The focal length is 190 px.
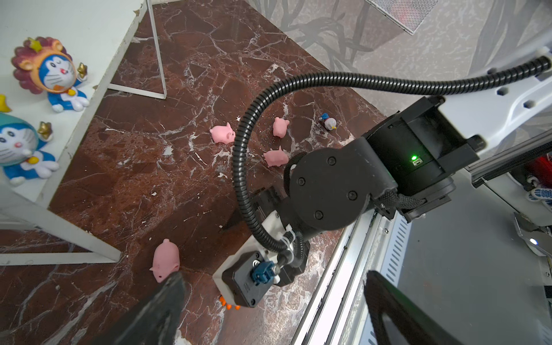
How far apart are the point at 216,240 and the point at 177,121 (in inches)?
9.03

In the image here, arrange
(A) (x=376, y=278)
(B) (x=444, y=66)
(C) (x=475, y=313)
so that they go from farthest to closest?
(B) (x=444, y=66)
(C) (x=475, y=313)
(A) (x=376, y=278)

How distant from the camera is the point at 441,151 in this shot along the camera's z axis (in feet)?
0.522

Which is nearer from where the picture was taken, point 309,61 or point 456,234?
point 456,234

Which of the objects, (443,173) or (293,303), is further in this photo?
(293,303)

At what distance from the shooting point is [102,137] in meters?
0.321

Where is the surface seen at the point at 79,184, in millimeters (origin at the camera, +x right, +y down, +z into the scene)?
(-284, 17, 281)

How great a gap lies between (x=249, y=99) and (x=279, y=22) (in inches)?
18.12

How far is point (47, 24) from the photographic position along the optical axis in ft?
0.630

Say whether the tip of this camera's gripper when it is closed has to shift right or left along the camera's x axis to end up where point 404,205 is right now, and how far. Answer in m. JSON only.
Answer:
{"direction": "right", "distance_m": 0.120}

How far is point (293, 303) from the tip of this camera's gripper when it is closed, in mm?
248

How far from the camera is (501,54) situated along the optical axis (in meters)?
0.480

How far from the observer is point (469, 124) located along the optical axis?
0.491ft

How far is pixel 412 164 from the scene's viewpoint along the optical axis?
167 millimetres

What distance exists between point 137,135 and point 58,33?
0.550 feet

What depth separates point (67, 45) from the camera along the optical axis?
18.8 cm

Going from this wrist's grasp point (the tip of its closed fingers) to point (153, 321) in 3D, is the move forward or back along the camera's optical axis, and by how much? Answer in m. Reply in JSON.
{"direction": "back", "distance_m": 0.022}

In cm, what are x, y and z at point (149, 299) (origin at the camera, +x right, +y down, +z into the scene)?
(-4.7, 4.5, 7.3)

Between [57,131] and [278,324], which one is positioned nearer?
[57,131]

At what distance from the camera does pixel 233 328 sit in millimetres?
261

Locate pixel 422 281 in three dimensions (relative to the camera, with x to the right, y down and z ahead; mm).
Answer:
(293, 204, 384)

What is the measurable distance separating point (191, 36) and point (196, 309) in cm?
57.8

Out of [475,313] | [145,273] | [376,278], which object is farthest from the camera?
[475,313]

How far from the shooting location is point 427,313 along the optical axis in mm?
357

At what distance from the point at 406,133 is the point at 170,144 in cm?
35.8

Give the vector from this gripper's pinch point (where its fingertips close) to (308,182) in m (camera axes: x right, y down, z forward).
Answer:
(0.026, -0.043, 0.054)

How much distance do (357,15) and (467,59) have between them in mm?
321
